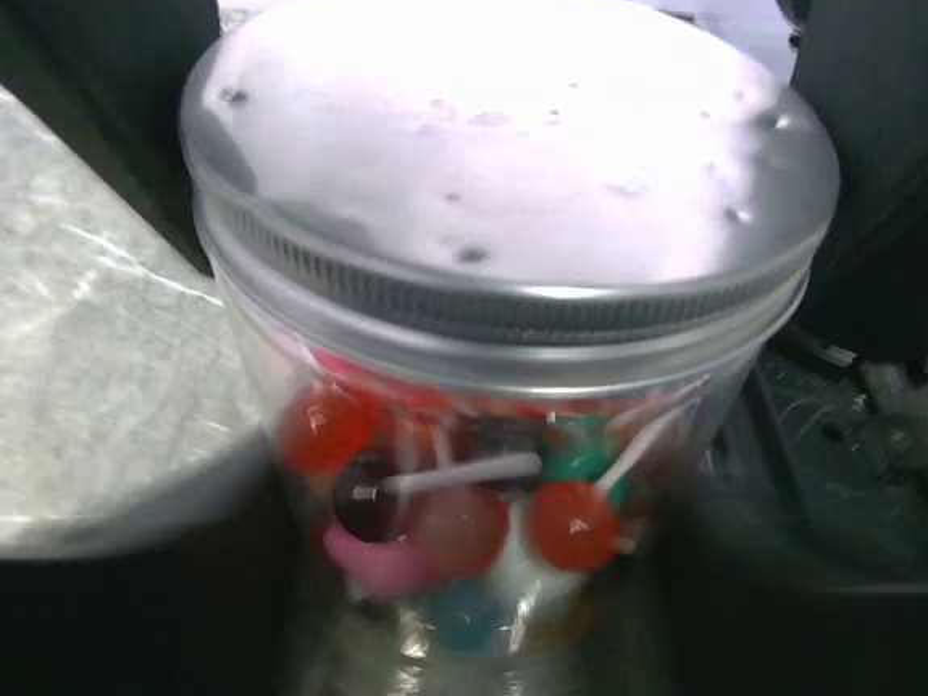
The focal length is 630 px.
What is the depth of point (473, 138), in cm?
7.5
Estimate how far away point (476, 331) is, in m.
0.063
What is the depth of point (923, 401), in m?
0.179
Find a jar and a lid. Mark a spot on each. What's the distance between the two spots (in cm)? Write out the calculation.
Jar: at (514, 217), depth ≈ 6.6 cm
Lid: at (486, 160), depth ≈ 7.2 cm
Offset across the image ≈ 0.8 cm
Depth offset = 7.2 − 6.6 = 0.6 cm
Distance = √(offset across the image² + depth offset²) = √(0.8² + 0.6²) = 1.0 cm
